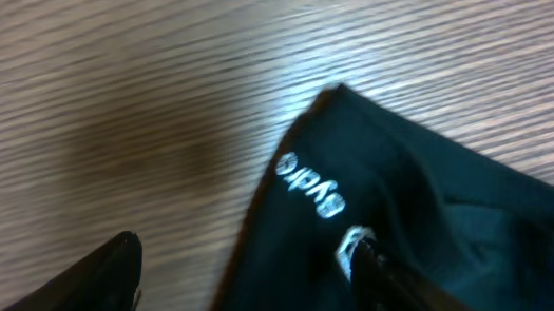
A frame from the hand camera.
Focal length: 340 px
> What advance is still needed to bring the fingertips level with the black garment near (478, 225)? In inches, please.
Approximately 1.2 in.
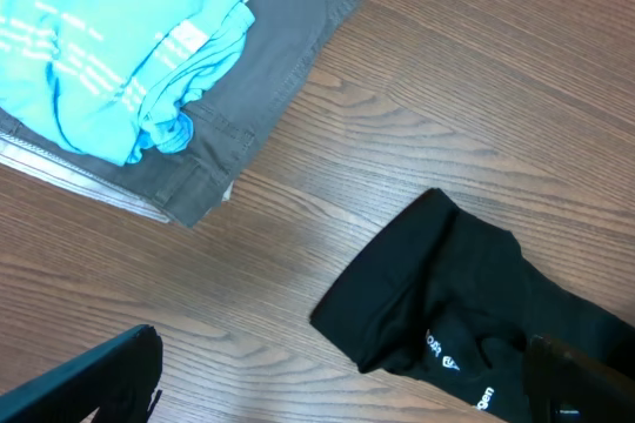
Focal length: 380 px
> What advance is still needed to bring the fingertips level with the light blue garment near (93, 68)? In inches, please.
Approximately 8.8 in.
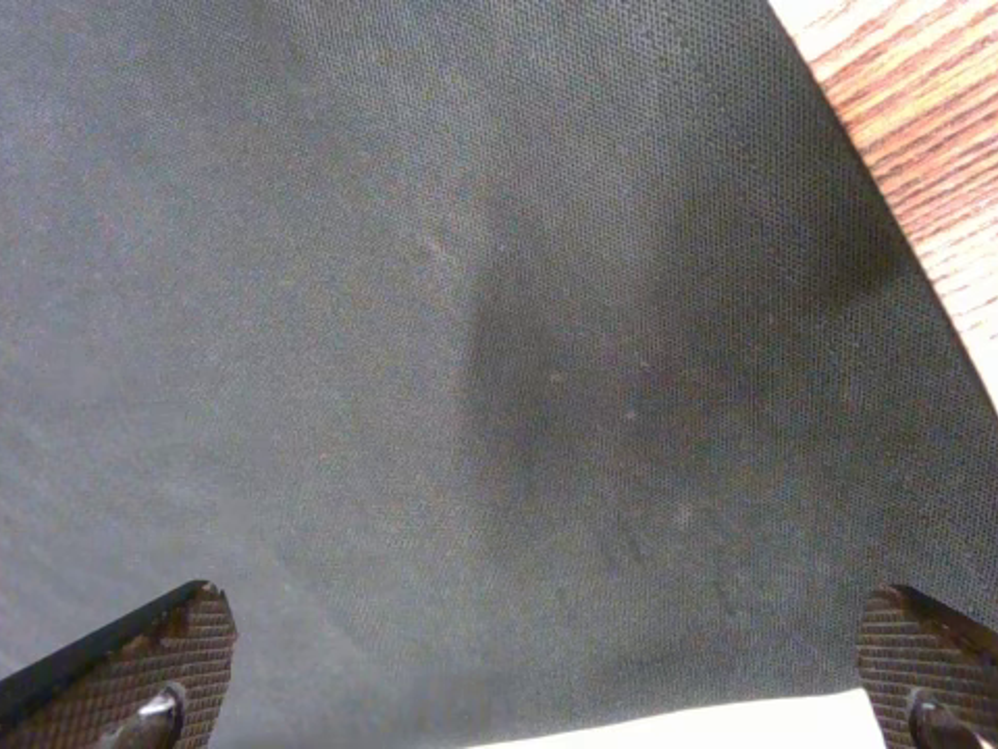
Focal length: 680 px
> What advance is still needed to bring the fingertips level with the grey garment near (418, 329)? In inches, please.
Approximately 3.1 in.
